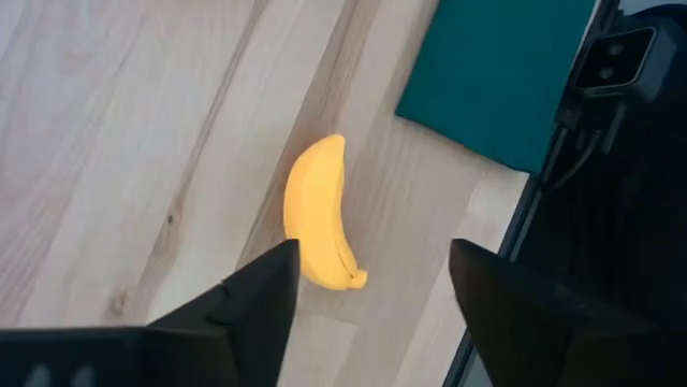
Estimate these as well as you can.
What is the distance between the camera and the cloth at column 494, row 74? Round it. ~24cm
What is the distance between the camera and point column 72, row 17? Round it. ~18cm
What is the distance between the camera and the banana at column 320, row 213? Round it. ~20cm
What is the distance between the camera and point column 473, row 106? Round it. ~24cm
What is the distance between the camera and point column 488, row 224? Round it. ~27cm
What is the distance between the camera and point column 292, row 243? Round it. ~10cm
